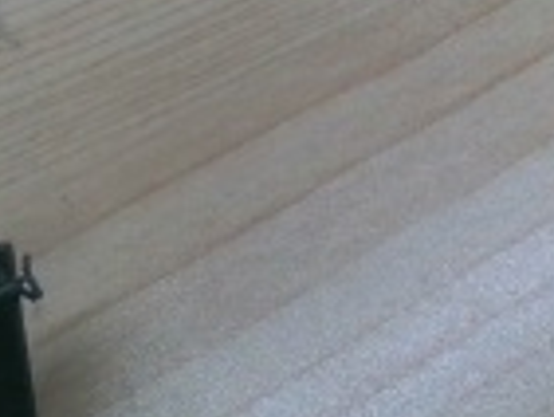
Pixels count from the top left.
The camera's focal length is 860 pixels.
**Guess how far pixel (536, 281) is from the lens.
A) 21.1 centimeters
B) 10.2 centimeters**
B

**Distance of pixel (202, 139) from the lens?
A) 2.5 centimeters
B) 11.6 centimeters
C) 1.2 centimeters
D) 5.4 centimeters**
B

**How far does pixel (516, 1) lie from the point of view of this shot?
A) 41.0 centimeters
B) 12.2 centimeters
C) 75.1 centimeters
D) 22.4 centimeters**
B

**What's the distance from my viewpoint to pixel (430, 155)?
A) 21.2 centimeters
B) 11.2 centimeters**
B

